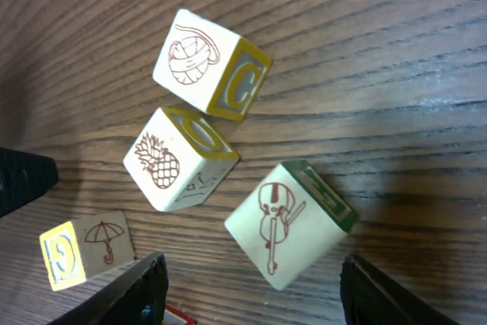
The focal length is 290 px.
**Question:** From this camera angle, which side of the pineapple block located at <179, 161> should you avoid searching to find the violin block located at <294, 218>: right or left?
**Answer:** Left.

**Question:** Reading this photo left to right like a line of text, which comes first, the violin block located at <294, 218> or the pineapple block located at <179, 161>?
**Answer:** The pineapple block.

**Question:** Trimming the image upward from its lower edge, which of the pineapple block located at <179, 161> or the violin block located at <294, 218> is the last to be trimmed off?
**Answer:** The pineapple block.

